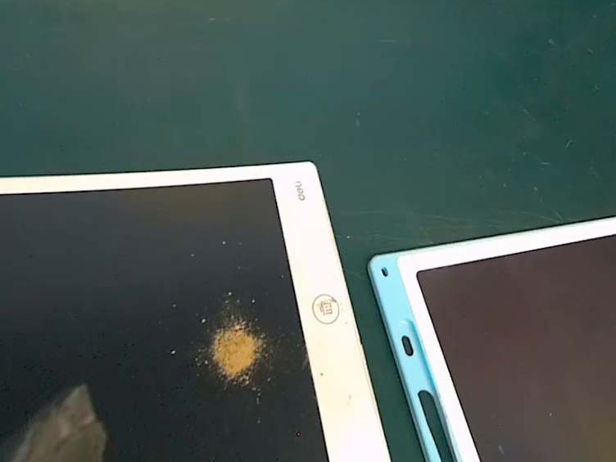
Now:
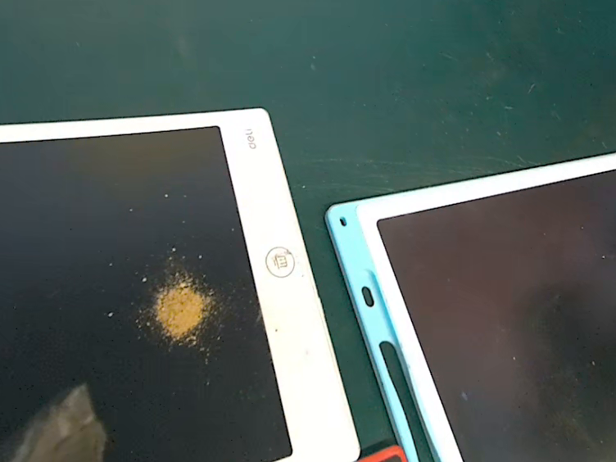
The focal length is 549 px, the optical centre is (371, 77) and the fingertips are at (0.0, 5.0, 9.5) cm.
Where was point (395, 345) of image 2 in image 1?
[433, 395]
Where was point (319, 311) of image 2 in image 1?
[362, 358]
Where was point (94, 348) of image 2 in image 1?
[157, 383]
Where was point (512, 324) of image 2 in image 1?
[549, 381]
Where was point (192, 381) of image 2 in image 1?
[244, 419]
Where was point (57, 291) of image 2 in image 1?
[128, 328]
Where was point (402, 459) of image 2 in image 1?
out of view
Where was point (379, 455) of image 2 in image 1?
out of view
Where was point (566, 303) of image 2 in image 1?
[604, 363]
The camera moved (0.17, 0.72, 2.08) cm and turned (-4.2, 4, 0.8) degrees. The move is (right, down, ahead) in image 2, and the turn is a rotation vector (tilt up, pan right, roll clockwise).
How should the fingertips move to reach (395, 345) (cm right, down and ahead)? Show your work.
In image 1: (433, 395)
Lens distortion: small
With the camera's turn undone = (433, 395) rotated by (4.2, -4, -0.8) degrees = (397, 341)
Parallax in y = 341 - 345 = -4 px, too small to triangulate
Estimated depth ≈ 24.4 cm
Right of the camera ≈ 1.1 cm
Down from the camera ≈ 11.1 cm
From the fingertips = (right, down, depth) - fingertips = (1.1, 11.1, 24.4) - (0.0, 5.0, 9.5) = (1.1, 6.1, 14.9) cm
Between the fingers? no
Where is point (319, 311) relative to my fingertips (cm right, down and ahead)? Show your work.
In image 1: (362, 358)
Lens distortion: small
With the camera's turn undone = (362, 358) rotated by (4.2, -4, -0.8) degrees = (328, 310)
Parallax in x = 328 - 319 = 9 px, too small to triangulate
Estimated depth ≈ 23.6 cm
Right of the camera ≈ -2.2 cm
Down from the camera ≈ 9.3 cm
From the fingertips = (right, down, depth) - fingertips = (-2.2, 9.3, 23.6) - (0.0, 5.0, 9.5) = (-2.2, 4.3, 14.1) cm
Between the fingers? no
